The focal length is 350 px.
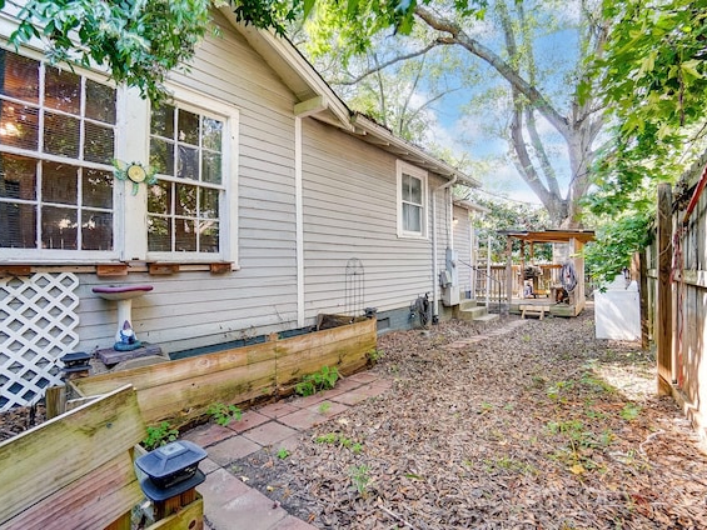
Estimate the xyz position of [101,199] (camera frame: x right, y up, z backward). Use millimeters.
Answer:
(-2327, 607, -3229)

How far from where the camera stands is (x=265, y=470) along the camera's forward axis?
235cm

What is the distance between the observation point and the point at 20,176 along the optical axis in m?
2.80

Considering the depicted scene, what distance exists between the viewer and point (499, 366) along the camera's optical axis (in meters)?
4.95

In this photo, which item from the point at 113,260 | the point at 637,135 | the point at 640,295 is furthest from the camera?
the point at 640,295

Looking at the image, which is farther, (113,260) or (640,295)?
(640,295)

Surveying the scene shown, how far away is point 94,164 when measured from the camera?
10.3ft

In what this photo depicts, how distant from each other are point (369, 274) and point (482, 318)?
4.17 metres

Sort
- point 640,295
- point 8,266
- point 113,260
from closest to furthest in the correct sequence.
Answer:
point 8,266 → point 113,260 → point 640,295

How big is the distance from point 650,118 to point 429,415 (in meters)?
3.10

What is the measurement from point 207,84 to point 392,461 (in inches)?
166

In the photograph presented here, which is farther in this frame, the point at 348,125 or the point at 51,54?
the point at 348,125

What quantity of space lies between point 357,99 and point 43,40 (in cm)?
1448

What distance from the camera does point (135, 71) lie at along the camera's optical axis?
236 centimetres

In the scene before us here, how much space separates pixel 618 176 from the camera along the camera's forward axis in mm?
5762

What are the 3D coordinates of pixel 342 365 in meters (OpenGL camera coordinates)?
(-0.14, -1.22, -4.30)

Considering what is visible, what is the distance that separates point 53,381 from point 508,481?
3579mm

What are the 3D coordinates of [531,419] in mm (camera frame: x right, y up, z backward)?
(1582, -1378, -3191)

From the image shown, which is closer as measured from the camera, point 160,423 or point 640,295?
point 160,423

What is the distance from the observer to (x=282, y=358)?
3.56 m

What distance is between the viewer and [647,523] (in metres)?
1.88

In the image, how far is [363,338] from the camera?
4636 millimetres

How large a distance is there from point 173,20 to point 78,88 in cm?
145
